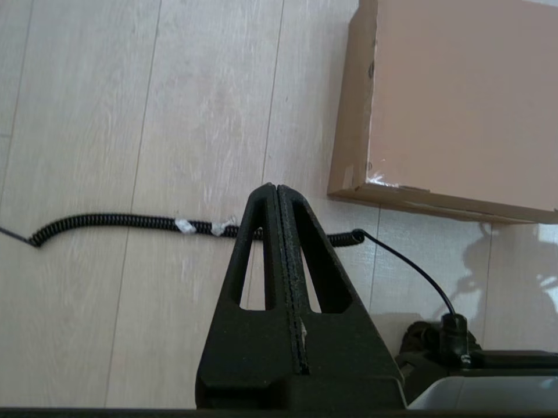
depth reading for the shoebox @ <476, 104> (cm): 52.2
the point at <383, 99> depth (cm): 50.1
camera depth of the point at <177, 92> (cm): 59.5
the point at <79, 320> observed depth (cm): 55.5
direct distance the point at <203, 231>–the shoebox @ <476, 104> (cm): 41.8
distance from the point at <79, 320> to the point at <502, 179> (cm): 63.1
extra depth of the point at <387, 301> over the point at <469, 31> (cm): 11.2
the point at <203, 231> camera distance (cm): 58.5
